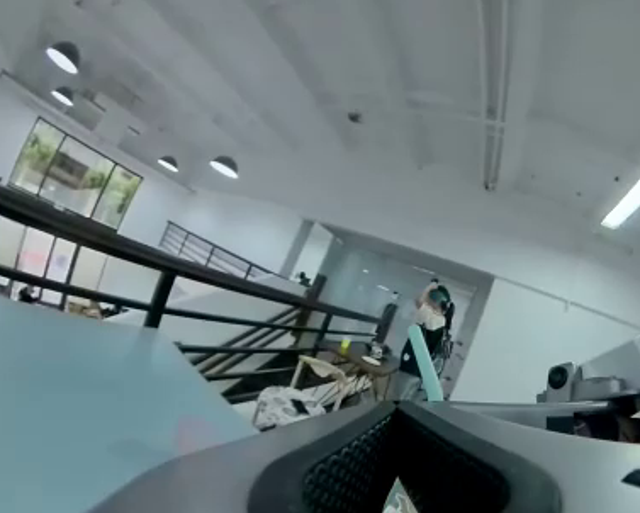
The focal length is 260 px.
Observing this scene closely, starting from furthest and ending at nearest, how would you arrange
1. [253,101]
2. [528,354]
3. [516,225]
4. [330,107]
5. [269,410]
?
[253,101] > [330,107] > [516,225] > [528,354] > [269,410]

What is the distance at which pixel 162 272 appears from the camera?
3.588 ft

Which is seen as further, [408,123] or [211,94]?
[211,94]

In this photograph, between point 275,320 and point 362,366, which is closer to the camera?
point 362,366

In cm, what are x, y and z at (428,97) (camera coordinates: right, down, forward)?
(120.9, -197.5, 267.2)

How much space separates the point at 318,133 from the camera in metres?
4.633

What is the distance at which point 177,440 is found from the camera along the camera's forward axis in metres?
0.470

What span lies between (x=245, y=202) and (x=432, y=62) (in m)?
4.799

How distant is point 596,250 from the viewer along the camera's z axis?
7.164ft

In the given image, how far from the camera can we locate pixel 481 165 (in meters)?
2.855

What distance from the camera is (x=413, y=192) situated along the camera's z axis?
12.699 feet

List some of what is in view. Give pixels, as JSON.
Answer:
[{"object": "straw", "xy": [430, 369]}]

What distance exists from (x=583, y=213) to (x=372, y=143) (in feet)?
11.761

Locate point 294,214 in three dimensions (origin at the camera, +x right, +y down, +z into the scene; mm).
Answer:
(-506, -808, 5120)

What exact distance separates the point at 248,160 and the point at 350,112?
425.6cm

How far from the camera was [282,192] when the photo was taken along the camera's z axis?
534.9cm

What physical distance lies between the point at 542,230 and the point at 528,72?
7.319 ft

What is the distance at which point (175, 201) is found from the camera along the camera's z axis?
23.385 feet
